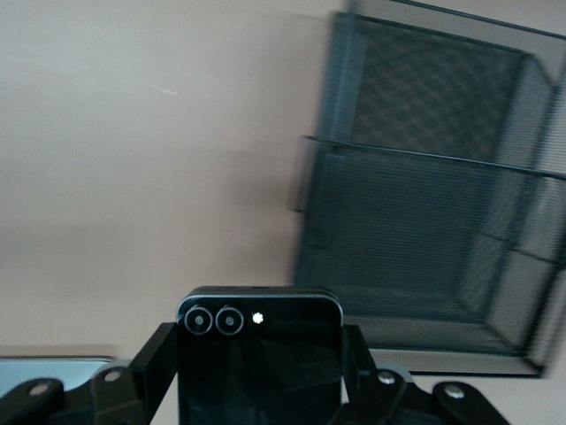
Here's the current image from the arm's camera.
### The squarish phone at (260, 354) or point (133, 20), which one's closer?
The squarish phone at (260, 354)

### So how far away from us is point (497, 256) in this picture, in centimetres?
Approx. 41.7 centimetres

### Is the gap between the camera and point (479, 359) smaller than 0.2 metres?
No

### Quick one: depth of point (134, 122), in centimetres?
Approx. 37.5 centimetres

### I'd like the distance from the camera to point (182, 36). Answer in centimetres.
Approx. 35.9 centimetres

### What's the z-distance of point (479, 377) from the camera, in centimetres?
Approx. 32.2 centimetres

